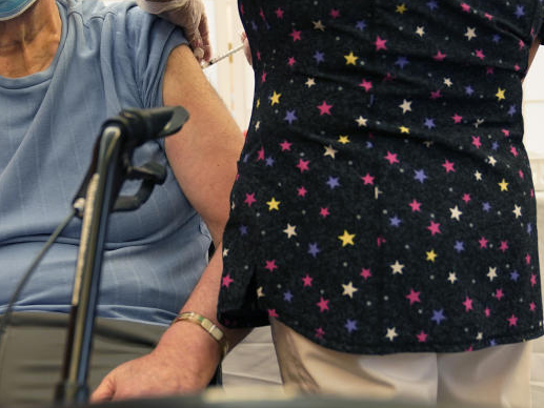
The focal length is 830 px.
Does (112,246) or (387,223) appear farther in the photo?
(112,246)

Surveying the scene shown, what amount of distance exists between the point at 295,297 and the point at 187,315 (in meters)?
0.25

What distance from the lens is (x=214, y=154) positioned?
1243 millimetres

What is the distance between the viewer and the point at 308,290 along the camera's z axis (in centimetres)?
88

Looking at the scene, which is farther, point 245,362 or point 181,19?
point 245,362

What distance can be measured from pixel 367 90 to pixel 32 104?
0.62m

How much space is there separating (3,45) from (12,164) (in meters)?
0.22

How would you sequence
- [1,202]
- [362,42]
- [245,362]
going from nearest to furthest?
[362,42]
[1,202]
[245,362]

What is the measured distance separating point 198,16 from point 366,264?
0.60 metres

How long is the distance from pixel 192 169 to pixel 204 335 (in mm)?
286

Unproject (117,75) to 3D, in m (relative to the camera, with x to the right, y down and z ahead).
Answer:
(-0.24, -0.20, 1.27)

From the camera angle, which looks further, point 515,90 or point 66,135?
point 66,135

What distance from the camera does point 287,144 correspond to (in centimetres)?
89

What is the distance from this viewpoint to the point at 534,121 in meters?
2.64

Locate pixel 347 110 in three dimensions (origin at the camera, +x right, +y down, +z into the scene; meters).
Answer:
(0.08, -0.10, 0.86)

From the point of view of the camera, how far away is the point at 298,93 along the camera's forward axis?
88 centimetres

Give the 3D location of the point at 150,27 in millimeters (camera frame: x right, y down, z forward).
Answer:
(-190, -277, 1275)

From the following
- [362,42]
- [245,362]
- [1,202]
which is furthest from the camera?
[245,362]

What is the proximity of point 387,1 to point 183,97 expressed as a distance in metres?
0.50

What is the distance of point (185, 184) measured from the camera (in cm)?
126

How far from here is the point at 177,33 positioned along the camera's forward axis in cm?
129

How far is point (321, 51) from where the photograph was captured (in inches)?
34.2

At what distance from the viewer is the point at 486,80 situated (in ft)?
2.94
